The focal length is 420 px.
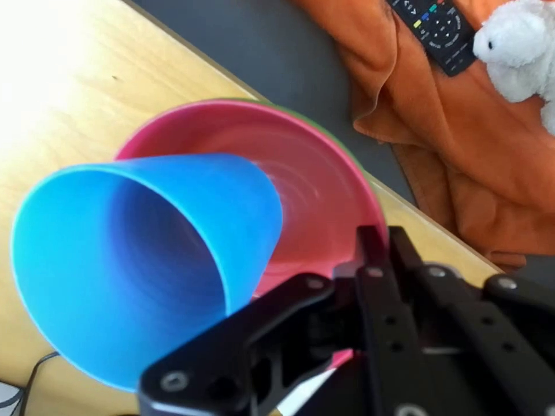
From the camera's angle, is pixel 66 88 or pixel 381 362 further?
pixel 66 88

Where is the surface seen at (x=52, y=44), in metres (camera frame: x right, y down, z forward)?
(-0.141, -0.102, 0.275)

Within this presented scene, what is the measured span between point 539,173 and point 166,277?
0.539 meters

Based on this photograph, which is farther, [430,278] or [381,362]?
[430,278]

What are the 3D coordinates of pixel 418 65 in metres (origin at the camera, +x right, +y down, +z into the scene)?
(0.161, -0.162, 0.474)

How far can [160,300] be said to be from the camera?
0.594 feet

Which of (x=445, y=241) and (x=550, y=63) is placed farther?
(x=550, y=63)

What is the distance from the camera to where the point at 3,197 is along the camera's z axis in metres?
0.321

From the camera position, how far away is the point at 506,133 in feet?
1.670

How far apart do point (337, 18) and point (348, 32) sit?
0.73 inches

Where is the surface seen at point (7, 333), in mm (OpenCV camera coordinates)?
(-229, 107, 375)

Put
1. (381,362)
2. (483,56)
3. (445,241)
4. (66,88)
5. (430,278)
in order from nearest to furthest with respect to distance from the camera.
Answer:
(381,362), (430,278), (66,88), (445,241), (483,56)

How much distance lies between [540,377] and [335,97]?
0.480m

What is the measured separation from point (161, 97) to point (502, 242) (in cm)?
54.0

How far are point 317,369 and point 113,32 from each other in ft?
0.809

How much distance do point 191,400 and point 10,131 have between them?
0.286m

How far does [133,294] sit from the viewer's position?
0.175m

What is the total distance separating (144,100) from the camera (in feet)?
0.958

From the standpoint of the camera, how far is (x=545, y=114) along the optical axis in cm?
45.9

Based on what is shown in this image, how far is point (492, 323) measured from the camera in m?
0.093

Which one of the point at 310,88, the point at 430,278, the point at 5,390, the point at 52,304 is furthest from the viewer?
the point at 310,88

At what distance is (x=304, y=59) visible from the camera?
503 mm

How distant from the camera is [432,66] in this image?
0.480 m
